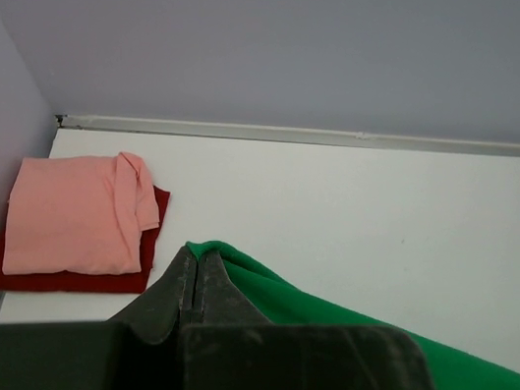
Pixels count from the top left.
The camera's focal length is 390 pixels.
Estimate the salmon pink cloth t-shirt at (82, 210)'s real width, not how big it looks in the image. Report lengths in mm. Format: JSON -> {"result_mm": 232}
